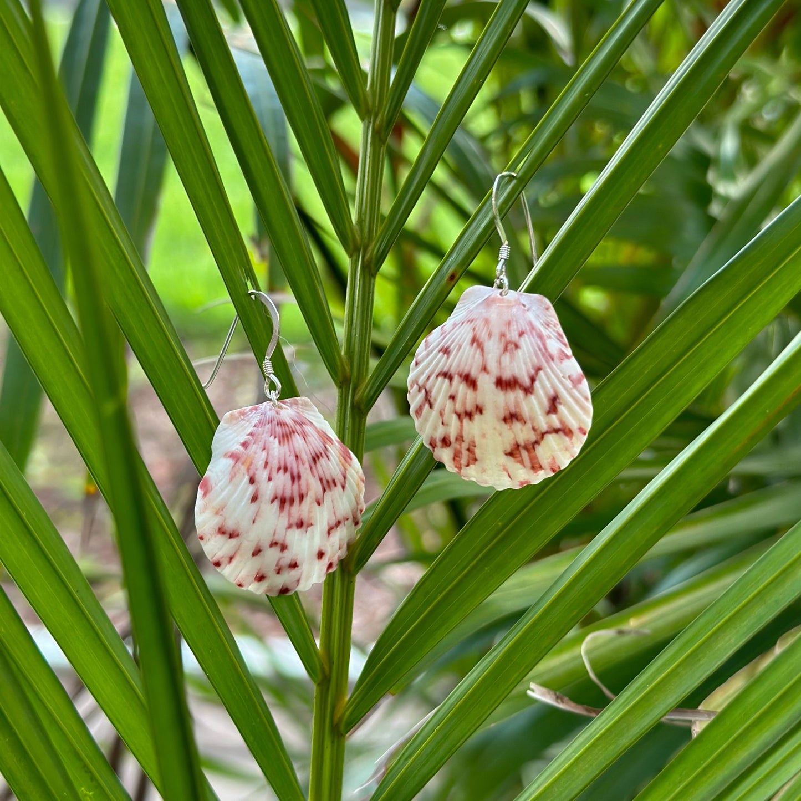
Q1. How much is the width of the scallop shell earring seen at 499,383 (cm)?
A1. It measures about 2.7cm.

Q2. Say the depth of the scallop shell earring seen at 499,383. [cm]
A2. The depth is 18.3cm.

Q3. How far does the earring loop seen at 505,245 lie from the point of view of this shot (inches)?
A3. The depth is 7.3in.

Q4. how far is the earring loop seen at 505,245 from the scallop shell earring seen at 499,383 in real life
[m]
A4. Straight line: 0.022m.

